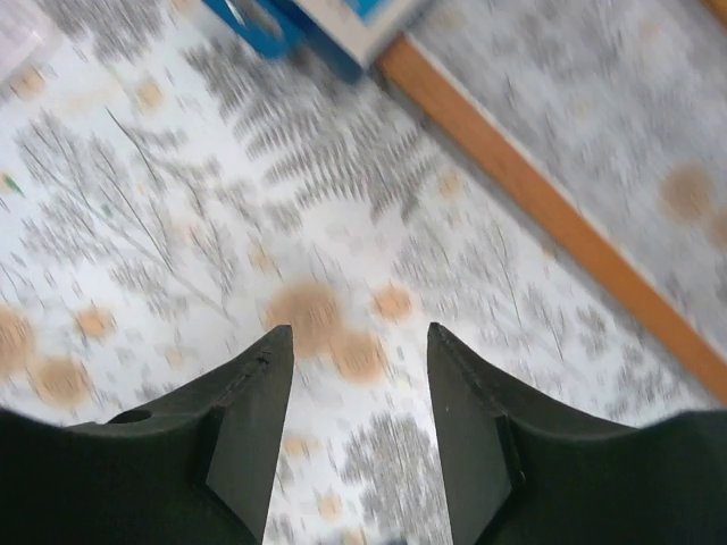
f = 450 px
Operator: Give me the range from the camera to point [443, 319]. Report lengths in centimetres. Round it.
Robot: 28 cm.
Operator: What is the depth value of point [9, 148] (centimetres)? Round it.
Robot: 24 cm.
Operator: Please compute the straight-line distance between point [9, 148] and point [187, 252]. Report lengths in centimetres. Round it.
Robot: 11 cm.
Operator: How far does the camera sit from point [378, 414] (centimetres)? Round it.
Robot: 28 cm.
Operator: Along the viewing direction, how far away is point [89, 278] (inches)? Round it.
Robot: 10 in.
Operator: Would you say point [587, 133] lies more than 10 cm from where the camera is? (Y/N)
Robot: Y.
